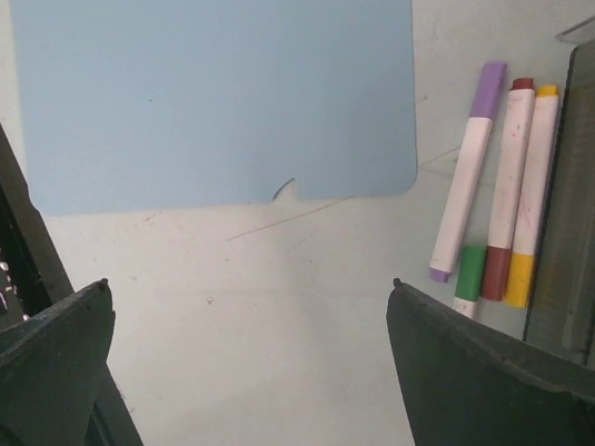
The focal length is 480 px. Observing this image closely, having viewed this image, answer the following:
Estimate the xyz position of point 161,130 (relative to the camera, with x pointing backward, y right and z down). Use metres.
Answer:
(-0.263, -0.076, -0.051)

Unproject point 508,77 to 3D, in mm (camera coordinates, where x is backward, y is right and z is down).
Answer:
(-278, 116, -81)

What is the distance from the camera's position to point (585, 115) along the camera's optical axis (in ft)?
0.84

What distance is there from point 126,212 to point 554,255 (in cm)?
23.4

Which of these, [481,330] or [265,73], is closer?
[481,330]

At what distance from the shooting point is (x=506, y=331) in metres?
0.29

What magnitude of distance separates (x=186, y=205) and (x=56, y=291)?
0.304ft

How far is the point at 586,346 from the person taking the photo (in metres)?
0.23

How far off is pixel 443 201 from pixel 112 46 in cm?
20.4

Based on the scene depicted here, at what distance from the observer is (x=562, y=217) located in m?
0.26

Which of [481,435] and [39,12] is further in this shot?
[39,12]

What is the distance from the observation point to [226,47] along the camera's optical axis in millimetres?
262

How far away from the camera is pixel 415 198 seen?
0.28m

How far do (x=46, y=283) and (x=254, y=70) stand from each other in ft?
0.56

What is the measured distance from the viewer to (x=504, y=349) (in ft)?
0.31

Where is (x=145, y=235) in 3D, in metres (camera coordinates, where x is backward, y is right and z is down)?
(-0.266, -0.087, 0.007)

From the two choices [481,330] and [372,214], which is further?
[372,214]

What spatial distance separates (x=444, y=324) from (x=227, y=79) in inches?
7.80

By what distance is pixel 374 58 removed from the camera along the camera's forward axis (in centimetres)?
27.0

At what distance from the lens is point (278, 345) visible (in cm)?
27.9

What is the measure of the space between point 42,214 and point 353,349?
0.641 feet
